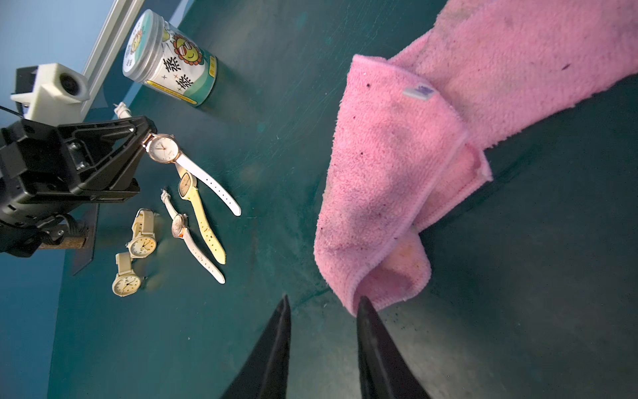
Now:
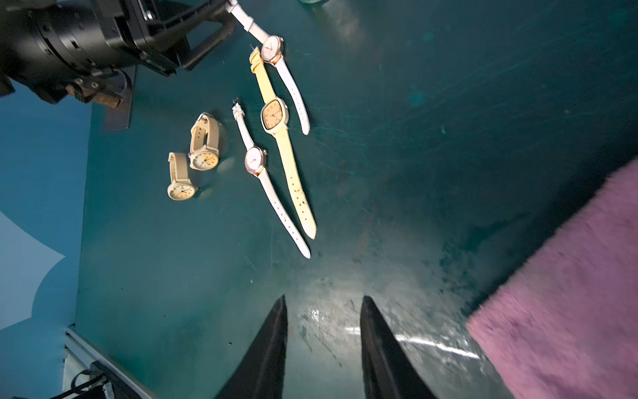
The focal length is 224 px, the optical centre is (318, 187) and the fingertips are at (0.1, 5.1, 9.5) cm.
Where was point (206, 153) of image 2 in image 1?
[142, 238]
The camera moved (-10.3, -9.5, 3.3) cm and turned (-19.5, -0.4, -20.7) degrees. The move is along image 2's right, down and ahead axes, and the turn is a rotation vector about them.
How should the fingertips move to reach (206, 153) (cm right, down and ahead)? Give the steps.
Same point in image 1: (142, 238)
Lens distortion: small
Without the rotation = (142, 238) rotated by (19.5, 0.4, 20.7) degrees = (146, 96)
Parallax in x = 146 - 206 = -60 px
Pixels from centre = 146 - 318 = -172 px
Depth = (focal length * move right - pixels from centre * move ahead) / parallax = (224 * (-10.3) - (-172) * 3.3) / (-60) = (-2307.2 - (-567.6)) / (-60) = -1739.6 / (-60) = 29.0 cm
Right of the camera ~ -14.6 cm
Down from the camera ~ -4.1 cm
Offset = (right, down, depth) - fingertips = (-14.6, -4.1, 29.0) - (0.1, 5.1, 9.5) = (-14.7, -9.2, 19.5) cm
Between the fingers? no
